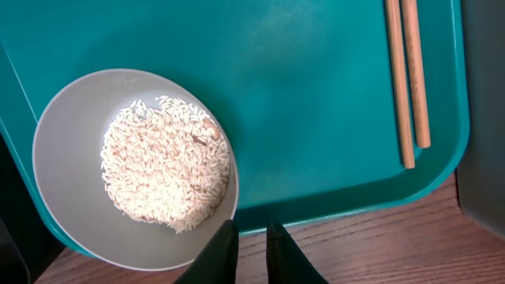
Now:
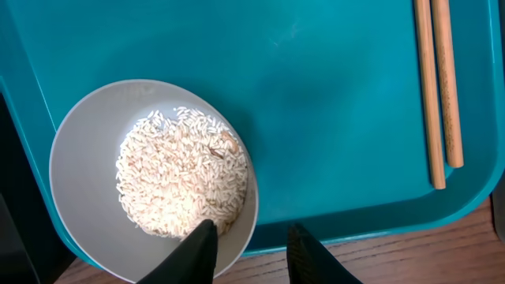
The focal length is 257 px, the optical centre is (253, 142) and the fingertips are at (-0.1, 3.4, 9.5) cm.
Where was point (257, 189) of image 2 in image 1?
[237, 174]
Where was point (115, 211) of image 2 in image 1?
[102, 201]
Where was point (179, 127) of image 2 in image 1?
[162, 116]
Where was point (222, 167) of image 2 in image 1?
[205, 154]
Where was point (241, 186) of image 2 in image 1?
[224, 171]
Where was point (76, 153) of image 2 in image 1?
[59, 144]
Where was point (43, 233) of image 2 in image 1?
[30, 224]
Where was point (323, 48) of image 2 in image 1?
[302, 38]
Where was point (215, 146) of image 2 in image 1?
[198, 133]
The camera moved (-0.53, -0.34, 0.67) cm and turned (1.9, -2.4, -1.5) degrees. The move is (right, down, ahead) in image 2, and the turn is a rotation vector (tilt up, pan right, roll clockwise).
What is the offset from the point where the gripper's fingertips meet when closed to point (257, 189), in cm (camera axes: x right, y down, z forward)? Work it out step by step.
Same point in image 1: (237, 174)
Lens distortion: small
Without the rotation = (237, 174) rotated by (-1.9, 2.4, 1.5) degrees = (247, 182)
Parallax in x = 247 - 257 = -10 px
Pixels from centre = 247 - 253 = -6 px
Depth = (focal length * move right - pixels from centre * move ahead) / parallax = (257 * (-0.53) - (-6) * 0.67) / (-10) = (-136.21 - (-4.02)) / (-10) = -132.19 / (-10) = 13.2 cm
Right of the camera = (x - centre x) * depth / focal length = (257 - 253) * 13.2 / 257 = 0.2 cm
Down from the camera = (y - centre y) * depth / focal length = (189 - 142) * 13.2 / 257 = 2.4 cm
From the fingertips = (right, down, depth) - fingertips = (0.2, 2.4, 13.2) - (-0.1, 3.4, 9.5) = (0.3, -1.0, 3.7) cm
Is that point where the fingertips would close? no
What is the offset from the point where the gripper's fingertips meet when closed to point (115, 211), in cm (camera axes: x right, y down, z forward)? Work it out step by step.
Same point in image 1: (102, 201)
Lens distortion: small
Without the rotation = (102, 201) rotated by (-1.9, 2.4, 1.5) degrees = (113, 205)
Parallax in y = 205 - 211 = -6 px, too small to triangulate
Depth by eye ≈ 17.6 cm
Right of the camera = (x - centre x) * depth / focal length = (115 - 253) * 17.6 / 257 = -9.5 cm
Down from the camera = (y - centre y) * depth / focal length = (211 - 142) * 17.6 / 257 = 4.7 cm
From the fingertips = (right, down, depth) - fingertips = (-9.5, 4.7, 17.6) - (-0.1, 3.4, 9.5) = (-9.4, 1.3, 8.1) cm
Is that point where the fingertips would close? no
